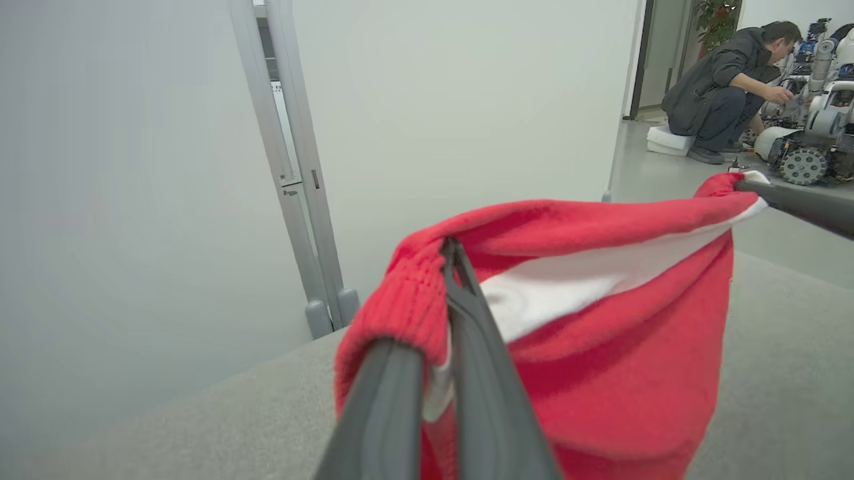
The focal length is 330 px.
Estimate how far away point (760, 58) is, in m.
2.103
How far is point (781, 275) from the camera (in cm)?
44.6
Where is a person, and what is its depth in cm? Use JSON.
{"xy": [720, 87], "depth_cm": 225.1}
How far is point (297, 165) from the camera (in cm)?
57.1
